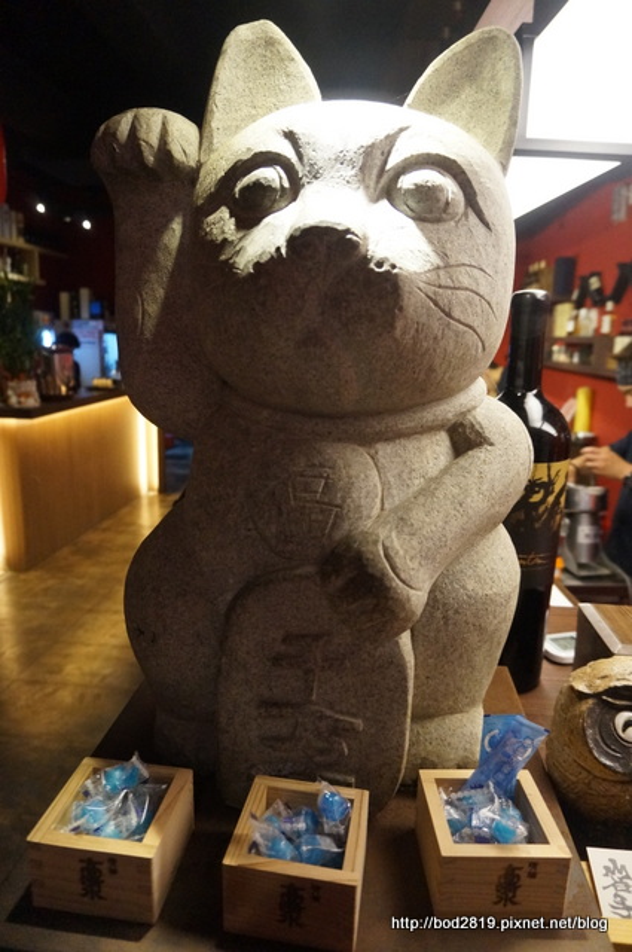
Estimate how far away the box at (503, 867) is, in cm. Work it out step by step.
Edge pixels: (418, 845), (568, 845)
Real size ≈ 10.9 cm
Size in pixels = 568 - 418 = 150 px
Focal length ≈ 630 px
Distance from the camera = focal length * real size / size in pixels = 630 * 10.9 / 150 = 45.8 cm
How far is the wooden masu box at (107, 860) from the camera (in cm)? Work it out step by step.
Edge pixels: (108, 760), (108, 919)
Real size ≈ 11.4 cm
Size in pixels = 919 - 760 = 159 px
Distance from the camera = focal length * real size / size in pixels = 630 * 11.4 / 159 = 45.2 cm
